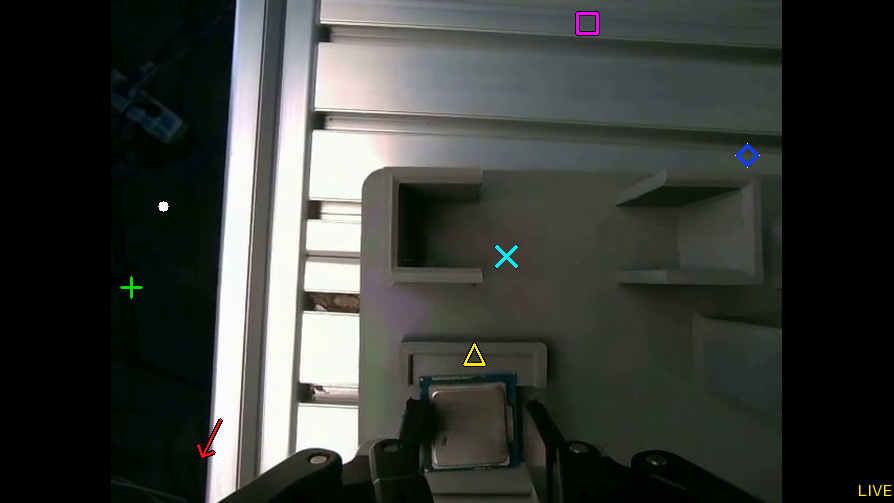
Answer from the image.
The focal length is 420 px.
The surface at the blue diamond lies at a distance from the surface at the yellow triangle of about 15 cm.
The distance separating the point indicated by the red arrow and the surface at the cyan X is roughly 114 cm.
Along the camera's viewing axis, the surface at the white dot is 100 cm out.
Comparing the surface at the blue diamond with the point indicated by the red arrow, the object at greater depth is the point indicated by the red arrow.
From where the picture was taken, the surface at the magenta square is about 19 cm away.
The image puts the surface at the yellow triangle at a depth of 16 cm.
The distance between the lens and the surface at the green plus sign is 99 cm.
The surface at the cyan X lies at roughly 17 cm from the camera.
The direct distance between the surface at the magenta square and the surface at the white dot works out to 111 cm.
